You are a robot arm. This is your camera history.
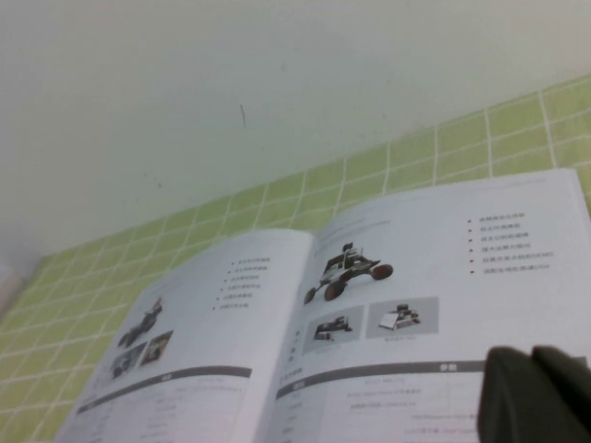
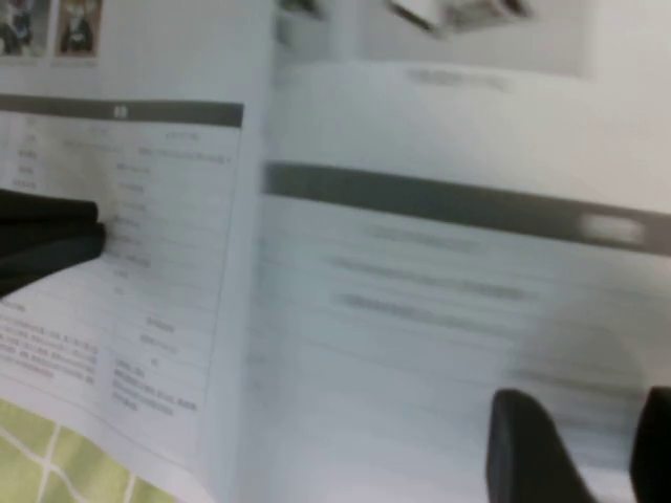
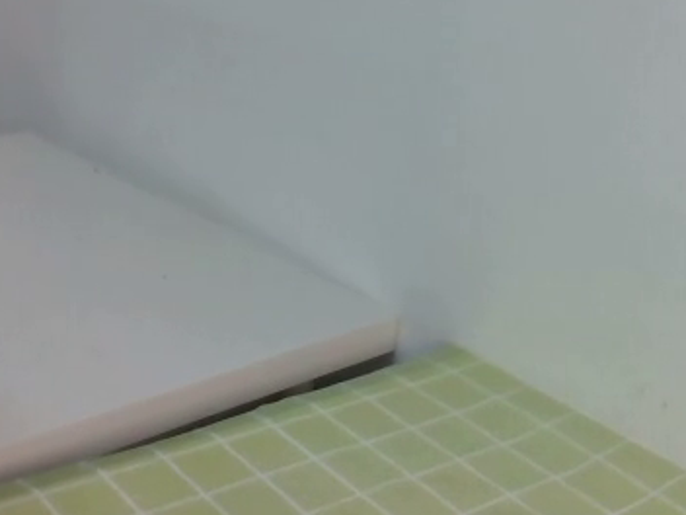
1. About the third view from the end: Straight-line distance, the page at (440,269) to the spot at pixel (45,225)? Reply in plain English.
distance from the page at (440,269) to the spot at pixel (45,225) is roughly 21.4 inches
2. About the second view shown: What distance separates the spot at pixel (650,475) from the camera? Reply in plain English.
Along the camera's viewing axis, the spot at pixel (650,475) is 4.4 inches out.
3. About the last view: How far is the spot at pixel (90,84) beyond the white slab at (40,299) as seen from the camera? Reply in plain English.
Taking the white slab at (40,299) as the reference, the spot at pixel (90,84) is farther away by 9.2 inches.
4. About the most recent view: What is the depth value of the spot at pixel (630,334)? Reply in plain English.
In camera coordinates, the spot at pixel (630,334) has a depth of 29.5 inches.
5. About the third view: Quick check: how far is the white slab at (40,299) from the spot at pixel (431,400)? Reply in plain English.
The distance separating the white slab at (40,299) and the spot at pixel (431,400) is roughly 13.5 inches.
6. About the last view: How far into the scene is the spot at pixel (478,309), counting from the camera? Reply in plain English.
The range from the camera to the spot at pixel (478,309) is 33.5 inches.
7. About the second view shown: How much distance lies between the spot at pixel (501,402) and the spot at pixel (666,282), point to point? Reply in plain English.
In the real scene, the spot at pixel (501,402) and the spot at pixel (666,282) are separated by 2.3 inches, point to point.
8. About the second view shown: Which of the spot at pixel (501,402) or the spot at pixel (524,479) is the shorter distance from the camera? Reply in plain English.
Of the spot at pixel (501,402) and the spot at pixel (524,479), nearest the camera position is the spot at pixel (524,479).
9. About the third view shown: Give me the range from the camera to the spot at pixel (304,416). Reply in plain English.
As far as I can tell, the spot at pixel (304,416) is 30.5 inches from the camera.
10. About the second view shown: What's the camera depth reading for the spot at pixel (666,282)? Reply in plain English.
The estimated depth of the spot at pixel (666,282) from the camera is 5.6 inches.
